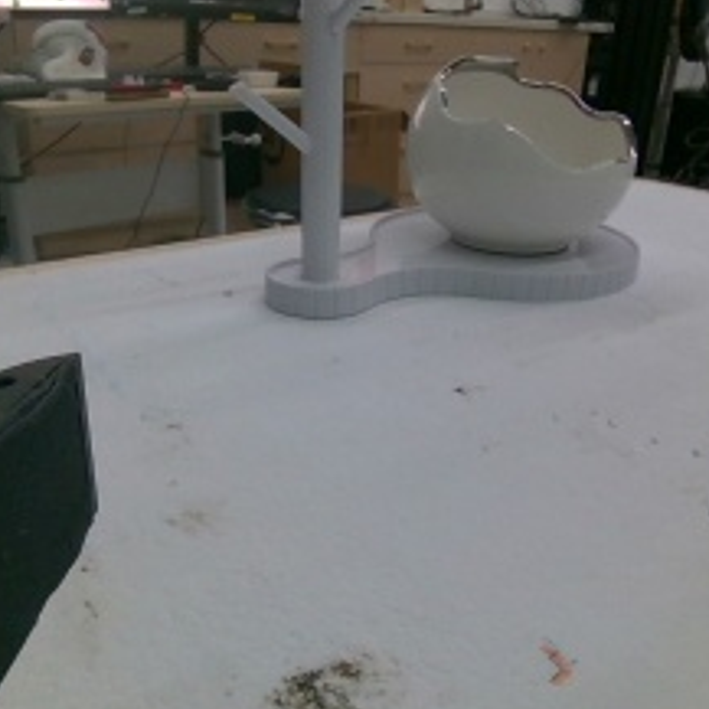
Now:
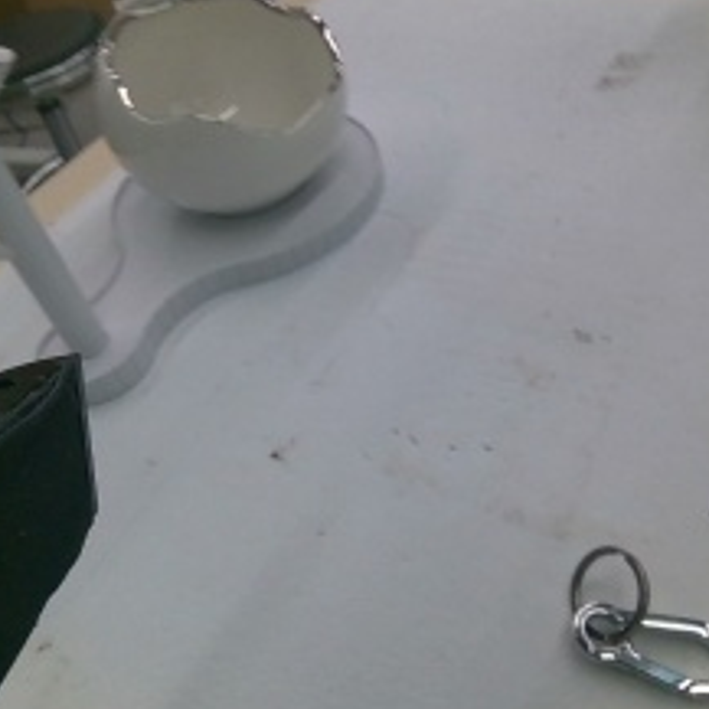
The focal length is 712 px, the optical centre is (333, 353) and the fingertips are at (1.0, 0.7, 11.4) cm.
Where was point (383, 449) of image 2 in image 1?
[576, 419]
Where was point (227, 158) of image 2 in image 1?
[510, 177]
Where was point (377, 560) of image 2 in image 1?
[542, 483]
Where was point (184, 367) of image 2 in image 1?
[394, 322]
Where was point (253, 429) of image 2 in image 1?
[444, 371]
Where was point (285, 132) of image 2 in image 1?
[570, 171]
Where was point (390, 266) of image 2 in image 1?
[624, 322]
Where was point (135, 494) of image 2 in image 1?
[312, 372]
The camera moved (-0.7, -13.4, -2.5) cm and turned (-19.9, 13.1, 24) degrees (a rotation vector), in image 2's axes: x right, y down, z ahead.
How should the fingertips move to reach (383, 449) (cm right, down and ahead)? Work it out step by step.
Same point in image 1: (576, 419)
Lens distortion: small
With the camera's turn undone = (576, 419) rotated by (19.9, -13.1, -24) degrees = (369, 104)
Disparity in y = 104 − 449 = -345 px
Pixels from centre = 104 − 353 = -249 px
Depth = (focal length × move down − pixels from centre × move ahead) / disparity = (712 × (-13.4) − (-249) × (-2.5)) / (-345) = (-9540.8 − 622.5) / (-345) = -10163.3 / (-345) = 29.5 cm
Right of the camera = (x − centre x) × depth / focal length = (383 − 333) × 29.5 / 712 = 2.1 cm
Down from the camera = (y − centre y) × depth / focal length = (449 − 353) × 29.5 / 712 = 4.0 cm
From the fingertips = (right, down, depth) − fingertips = (2.1, 4.0, 29.5) − (1.0, 0.7, 11.4) = (1.1, 3.3, 18.1) cm
Between the fingers? no
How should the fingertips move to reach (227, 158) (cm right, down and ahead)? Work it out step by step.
Same point in image 1: (510, 177)
Lens distortion: small
With the camera's turn undone = (510, 177) rotated by (19.9, -13.1, -24) degrees = (206, -144)
Disparity in y = -144 − 158 = -302 px
Pixels from centre = -144 − 353 = -497 px
Depth = (focal length × move down − pixels from centre × move ahead) / disparity = (712 × (-13.4) − (-497) × (-2.5)) / (-302) = (-9540.8 − 1242.5) / (-302) = -10783.3 / (-302) = 35.7 cm
Right of the camera = (x − centre x) × depth / focal length = (227 − 333) × 35.7 / 712 = -5.3 cm
Down from the camera = (y − centre y) × depth / focal length = (158 − 353) × 35.7 / 712 = -9.8 cm
From the fingertips = (right, down, depth) − fingertips = (-5.3, -9.8, 35.7) − (1.0, 0.7, 11.4) = (-6.3, -10.5, 24.3) cm
Between the fingers? no
